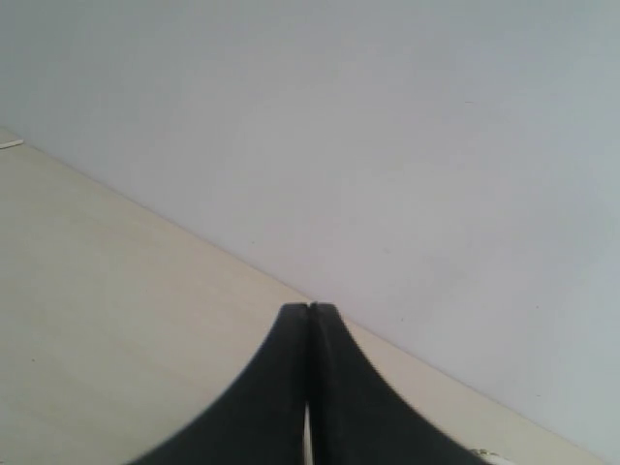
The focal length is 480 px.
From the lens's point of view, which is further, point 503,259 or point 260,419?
point 503,259

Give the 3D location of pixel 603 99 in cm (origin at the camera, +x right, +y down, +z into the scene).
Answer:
(33.4, -12.6, 54.5)

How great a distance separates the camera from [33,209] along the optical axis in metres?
0.534

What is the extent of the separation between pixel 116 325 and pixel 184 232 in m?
0.235

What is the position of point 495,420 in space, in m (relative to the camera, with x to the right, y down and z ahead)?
(0.257, 0.288, 0.660)

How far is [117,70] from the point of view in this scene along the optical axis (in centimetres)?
59.5

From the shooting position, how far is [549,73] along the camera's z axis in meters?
0.541

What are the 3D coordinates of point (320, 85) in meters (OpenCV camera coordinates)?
(0.014, -0.150, 0.574)

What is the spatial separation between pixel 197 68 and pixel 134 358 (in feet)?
1.129

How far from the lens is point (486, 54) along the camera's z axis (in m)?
0.541

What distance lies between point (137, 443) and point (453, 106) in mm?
469

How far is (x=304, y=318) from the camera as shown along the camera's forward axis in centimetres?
10.5

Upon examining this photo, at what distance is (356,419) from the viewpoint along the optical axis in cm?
6.9

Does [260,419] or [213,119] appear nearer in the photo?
[260,419]

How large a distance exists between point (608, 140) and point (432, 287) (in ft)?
0.905

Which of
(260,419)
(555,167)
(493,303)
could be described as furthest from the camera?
(493,303)

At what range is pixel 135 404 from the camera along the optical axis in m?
0.377

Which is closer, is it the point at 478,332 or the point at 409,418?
the point at 409,418

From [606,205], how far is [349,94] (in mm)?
344

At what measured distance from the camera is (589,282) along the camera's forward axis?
2.064ft

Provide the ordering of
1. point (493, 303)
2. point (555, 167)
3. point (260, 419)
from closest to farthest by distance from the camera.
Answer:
point (260, 419) < point (555, 167) < point (493, 303)

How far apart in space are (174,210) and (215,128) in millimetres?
134

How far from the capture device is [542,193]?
0.593 metres
